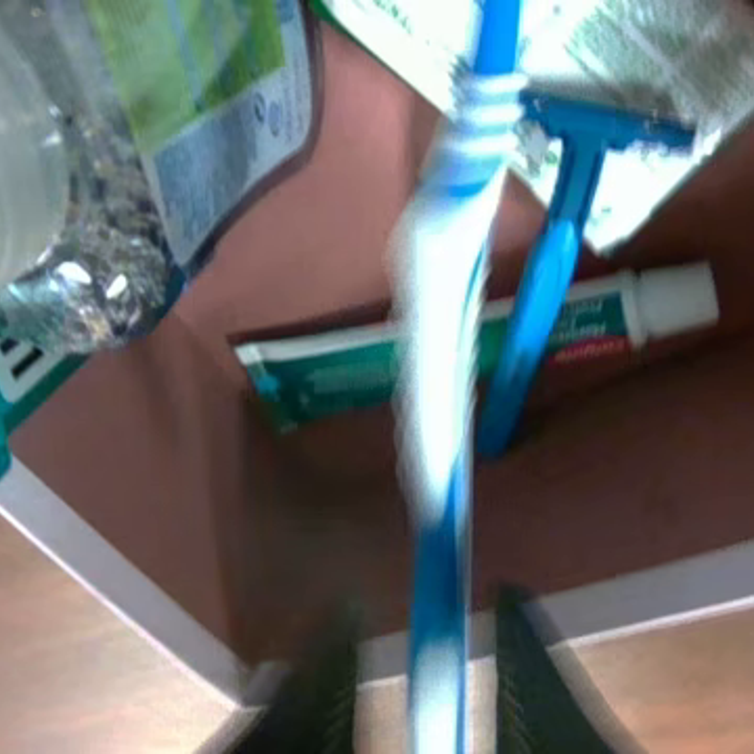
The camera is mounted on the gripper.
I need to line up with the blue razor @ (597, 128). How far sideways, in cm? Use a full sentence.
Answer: I need to move sideways to line up with the blue razor @ (597, 128), and the move is 3.9 cm to the right.
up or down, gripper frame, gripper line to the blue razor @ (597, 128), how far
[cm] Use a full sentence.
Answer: Seen from the wrist camera, the blue razor @ (597, 128) sits off the gripper axis vertically, at 5.9 cm up.
